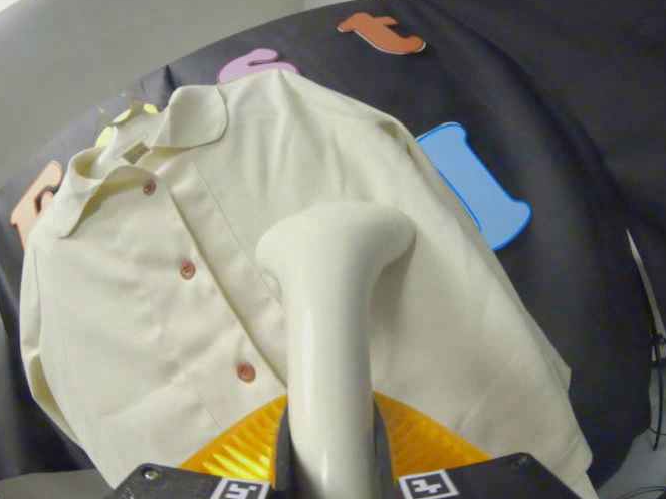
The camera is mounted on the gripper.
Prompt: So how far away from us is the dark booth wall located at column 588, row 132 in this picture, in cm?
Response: Approximately 56.7 cm.

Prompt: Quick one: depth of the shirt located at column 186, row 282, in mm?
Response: The depth is 226 mm.

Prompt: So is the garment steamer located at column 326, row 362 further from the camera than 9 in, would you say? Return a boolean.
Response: False

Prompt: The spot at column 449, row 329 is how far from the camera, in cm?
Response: The camera is 20.4 cm from the spot at column 449, row 329.

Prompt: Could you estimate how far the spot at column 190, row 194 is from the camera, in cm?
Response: About 25.5 cm.

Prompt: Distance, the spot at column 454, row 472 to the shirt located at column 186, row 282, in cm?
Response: Looks like 21.9 cm.

